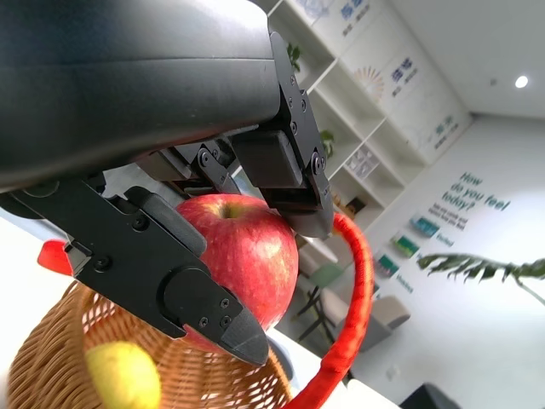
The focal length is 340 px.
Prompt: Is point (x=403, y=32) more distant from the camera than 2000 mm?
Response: Yep.

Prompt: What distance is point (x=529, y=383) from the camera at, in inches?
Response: 80.2

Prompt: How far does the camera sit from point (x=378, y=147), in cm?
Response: 385.5

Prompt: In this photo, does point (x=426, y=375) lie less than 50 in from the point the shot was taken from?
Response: Nope.

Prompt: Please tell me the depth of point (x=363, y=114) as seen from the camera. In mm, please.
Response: 3814

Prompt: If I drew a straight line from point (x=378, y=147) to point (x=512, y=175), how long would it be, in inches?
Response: 52.9

